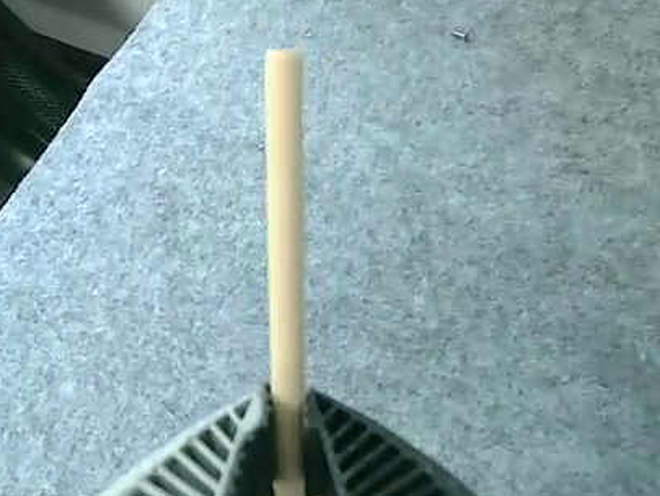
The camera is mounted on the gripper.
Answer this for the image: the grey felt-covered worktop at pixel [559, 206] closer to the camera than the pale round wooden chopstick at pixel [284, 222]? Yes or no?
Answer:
No
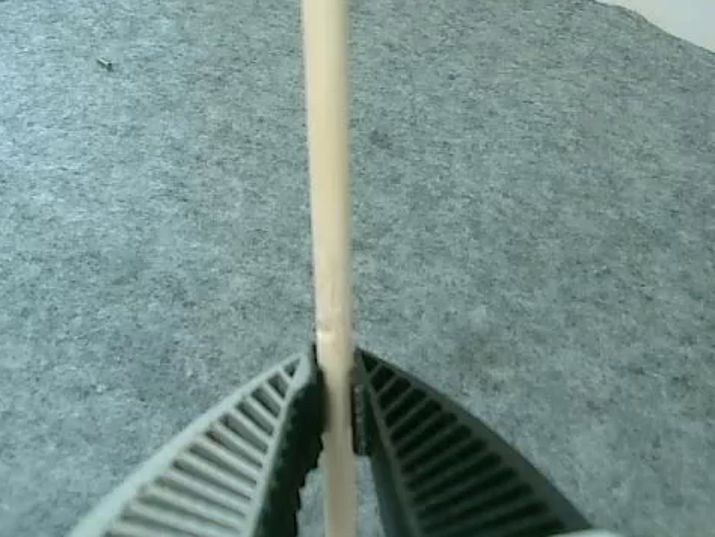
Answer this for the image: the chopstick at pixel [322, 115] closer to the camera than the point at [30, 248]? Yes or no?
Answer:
Yes
